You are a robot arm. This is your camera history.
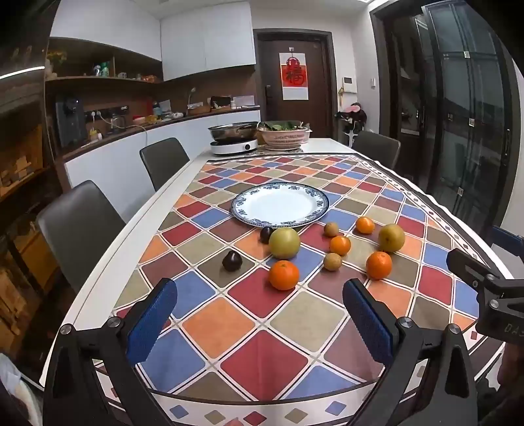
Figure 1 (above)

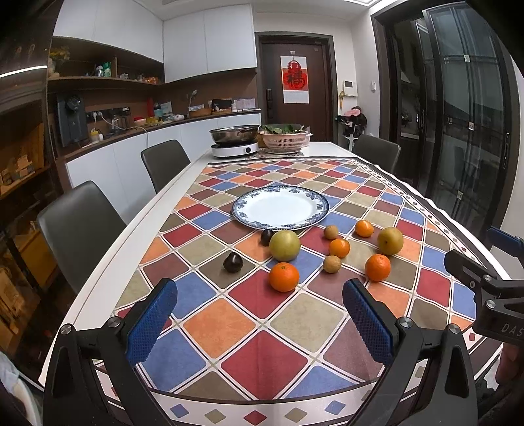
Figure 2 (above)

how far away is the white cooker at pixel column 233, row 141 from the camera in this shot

92.5 centimetres

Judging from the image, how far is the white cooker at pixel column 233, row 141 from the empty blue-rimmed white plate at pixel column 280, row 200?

58.1 centimetres

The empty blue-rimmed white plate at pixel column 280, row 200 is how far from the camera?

49.4 centimetres

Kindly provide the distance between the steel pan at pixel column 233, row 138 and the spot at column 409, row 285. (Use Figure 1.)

92.3 centimetres

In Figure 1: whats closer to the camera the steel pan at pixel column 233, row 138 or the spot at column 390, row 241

the spot at column 390, row 241

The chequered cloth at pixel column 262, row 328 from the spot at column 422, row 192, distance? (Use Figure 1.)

61.2 centimetres

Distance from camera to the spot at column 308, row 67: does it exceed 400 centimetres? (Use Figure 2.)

no

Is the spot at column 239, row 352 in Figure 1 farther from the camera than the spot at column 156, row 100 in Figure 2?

no

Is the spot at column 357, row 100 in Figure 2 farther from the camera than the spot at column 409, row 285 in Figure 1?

yes

